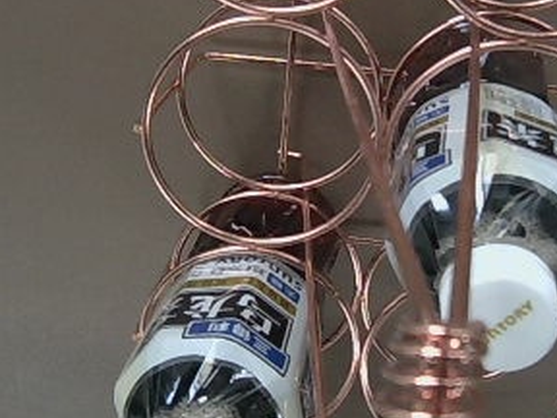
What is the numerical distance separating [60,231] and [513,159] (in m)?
0.276

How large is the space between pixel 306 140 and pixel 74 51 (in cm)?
12.2

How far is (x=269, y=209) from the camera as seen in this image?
438mm

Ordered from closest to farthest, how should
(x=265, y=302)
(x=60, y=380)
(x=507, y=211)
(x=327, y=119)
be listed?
(x=507, y=211), (x=265, y=302), (x=327, y=119), (x=60, y=380)

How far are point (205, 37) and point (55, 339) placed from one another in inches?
7.62

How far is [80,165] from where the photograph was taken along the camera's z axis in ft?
1.530

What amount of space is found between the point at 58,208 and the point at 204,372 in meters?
0.203

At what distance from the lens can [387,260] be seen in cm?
47.1

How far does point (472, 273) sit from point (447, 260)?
1.3 cm

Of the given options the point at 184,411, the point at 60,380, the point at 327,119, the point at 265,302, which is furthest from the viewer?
the point at 60,380

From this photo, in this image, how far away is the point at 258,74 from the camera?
0.440 metres

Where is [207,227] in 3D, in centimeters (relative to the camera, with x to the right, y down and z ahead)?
(-3.2, 0.8, 41.2)

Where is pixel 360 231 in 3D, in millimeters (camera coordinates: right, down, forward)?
(43, 11, 465)

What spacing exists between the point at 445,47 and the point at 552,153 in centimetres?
12.0

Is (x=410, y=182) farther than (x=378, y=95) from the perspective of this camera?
No

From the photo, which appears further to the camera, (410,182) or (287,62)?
(287,62)

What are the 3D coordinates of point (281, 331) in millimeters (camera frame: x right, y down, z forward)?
(1, 45, 334)

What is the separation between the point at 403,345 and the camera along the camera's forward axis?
22.6cm

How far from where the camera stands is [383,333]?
0.489 meters

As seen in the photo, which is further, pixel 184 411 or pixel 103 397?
pixel 103 397

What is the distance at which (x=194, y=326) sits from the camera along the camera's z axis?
318 mm

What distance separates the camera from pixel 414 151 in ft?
1.042

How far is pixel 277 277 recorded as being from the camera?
368mm
